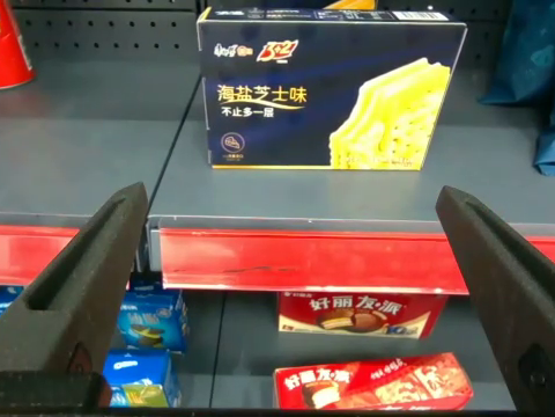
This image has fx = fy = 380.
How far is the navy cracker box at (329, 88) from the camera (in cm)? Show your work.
Physical size ≈ 16.5 cm
Endpoints: (204, 87), (446, 90)
Size in pixels = sqrt((446 - 204)^2 + (90 - 87)^2) = 242 px
Distance from the camera = focal length * physical size / size in pixels = 380 * 16.5 / 242 = 25.9 cm
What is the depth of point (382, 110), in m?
0.26
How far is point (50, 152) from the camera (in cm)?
31.3
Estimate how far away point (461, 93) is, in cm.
41.4
